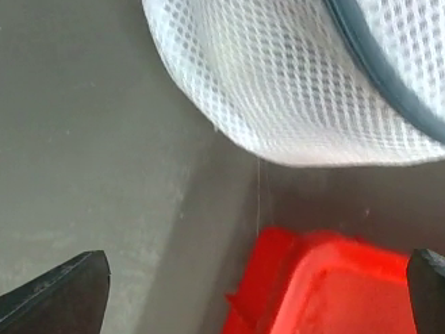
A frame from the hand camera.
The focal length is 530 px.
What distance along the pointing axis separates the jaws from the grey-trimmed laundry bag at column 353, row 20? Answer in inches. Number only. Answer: 2
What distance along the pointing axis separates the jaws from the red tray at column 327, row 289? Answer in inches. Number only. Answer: 3
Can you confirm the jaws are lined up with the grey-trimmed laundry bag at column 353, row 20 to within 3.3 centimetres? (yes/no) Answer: no
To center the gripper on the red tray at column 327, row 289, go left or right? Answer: right
